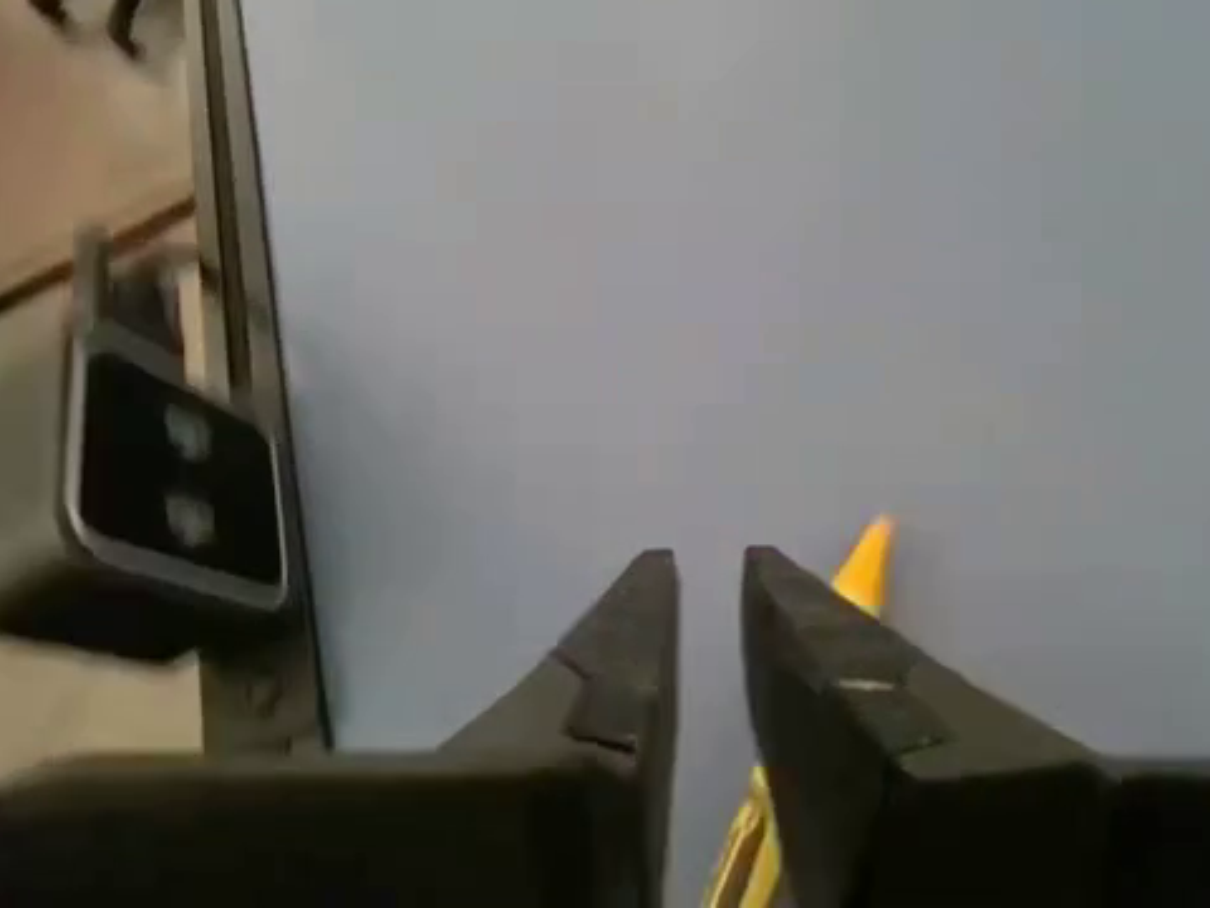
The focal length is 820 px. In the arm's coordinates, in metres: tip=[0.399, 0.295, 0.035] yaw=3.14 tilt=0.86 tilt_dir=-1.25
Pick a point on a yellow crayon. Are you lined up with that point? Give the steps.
Yellow crayon: pixel (863, 561)
Spot straight below the gripper: (760, 636)
Gap right in the image ~ 0.018 m
Gap up in the image ~ 0.010 m
Image right, in the arm's axes = (cos(yaw), sin(yaw)) = (cos(3.14), sin(3.14)) = (-1.000, 0.002)
Image up, in the arm's axes = (-sin(yaw), cos(yaw)) = (-0.002, -1.000)
Move = gap right * image right + gap up * image up = 0.018 * (-1.000, 0.002) + 0.010 * (-0.002, -1.000) = (-0.018, -0.010) m
Goal = tip + move = (0.399, 0.295) + (-0.018, -0.010) = (0.381, 0.285) m
Length of the move = sqrt((-0.018)**2 + (-0.010)**2) = 0.021 m
Lined up (within 0.02 m)? 0.021 >= 0.02, so no
